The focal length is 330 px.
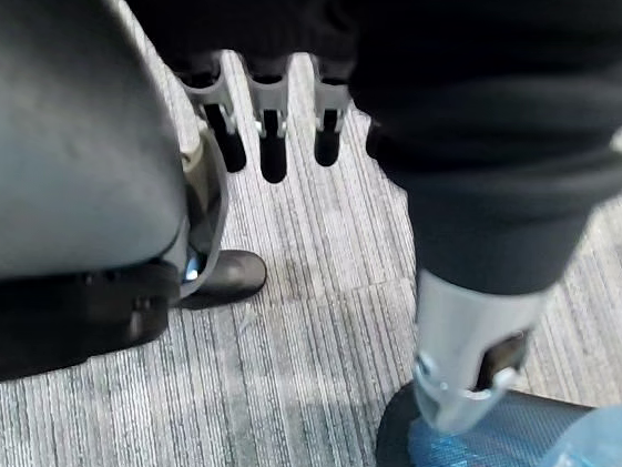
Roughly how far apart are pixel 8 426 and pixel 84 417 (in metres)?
0.077

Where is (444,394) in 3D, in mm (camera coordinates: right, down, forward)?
(39, 48, 100)

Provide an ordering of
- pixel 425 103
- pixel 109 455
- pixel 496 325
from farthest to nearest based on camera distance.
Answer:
pixel 109 455 > pixel 496 325 > pixel 425 103

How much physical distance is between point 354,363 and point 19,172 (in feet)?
1.348

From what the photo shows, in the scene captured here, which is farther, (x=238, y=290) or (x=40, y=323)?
(x=238, y=290)

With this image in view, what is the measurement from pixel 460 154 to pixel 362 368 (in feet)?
1.338

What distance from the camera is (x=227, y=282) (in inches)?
15.15

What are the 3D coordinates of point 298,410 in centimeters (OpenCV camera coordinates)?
(-1.5, 20.8, 39.1)

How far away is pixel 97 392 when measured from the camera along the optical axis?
365mm

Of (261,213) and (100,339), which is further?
(261,213)

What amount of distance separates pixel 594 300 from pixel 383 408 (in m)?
0.359

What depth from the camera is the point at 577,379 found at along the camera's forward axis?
45.9cm

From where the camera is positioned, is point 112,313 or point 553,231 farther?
point 112,313

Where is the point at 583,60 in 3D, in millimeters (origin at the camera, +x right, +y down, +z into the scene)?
(32, -20, 40)

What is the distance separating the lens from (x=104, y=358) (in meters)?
0.372

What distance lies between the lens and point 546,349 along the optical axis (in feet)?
1.512

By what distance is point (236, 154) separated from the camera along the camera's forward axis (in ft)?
0.572

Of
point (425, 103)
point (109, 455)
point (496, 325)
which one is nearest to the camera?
point (425, 103)

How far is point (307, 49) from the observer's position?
6.8cm

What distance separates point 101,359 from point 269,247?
0.227 m

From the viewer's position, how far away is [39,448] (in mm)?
346

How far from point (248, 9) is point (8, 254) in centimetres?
6.3

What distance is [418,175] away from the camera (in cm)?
5.4
